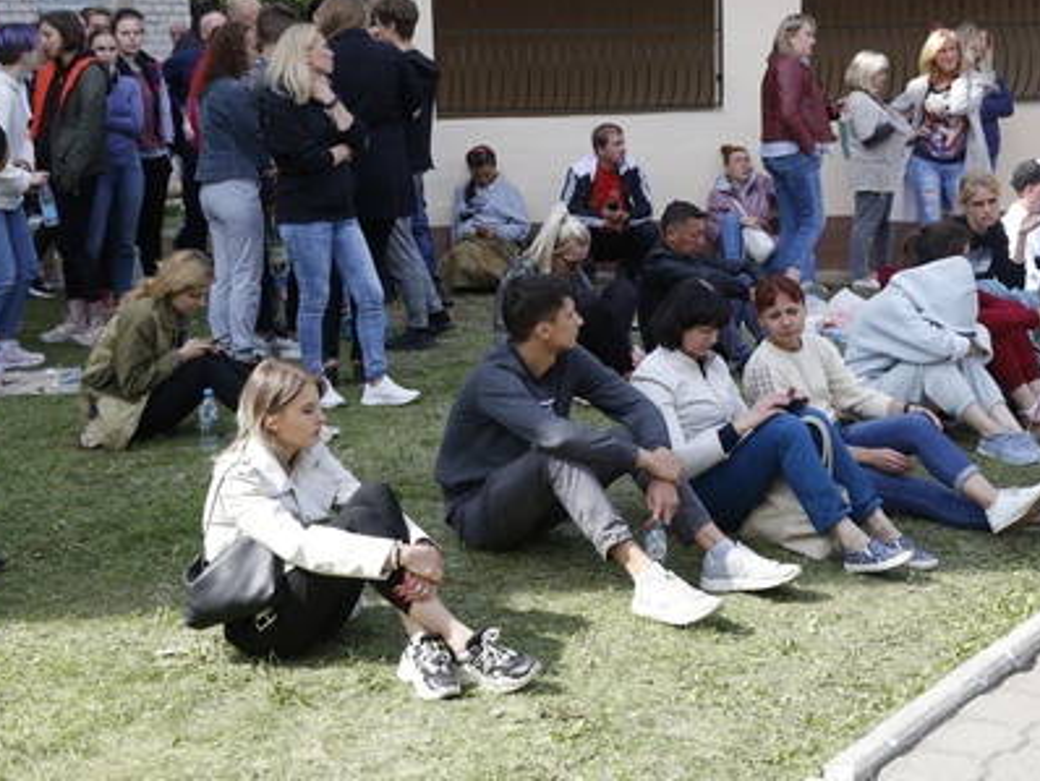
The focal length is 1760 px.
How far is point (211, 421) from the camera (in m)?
7.926
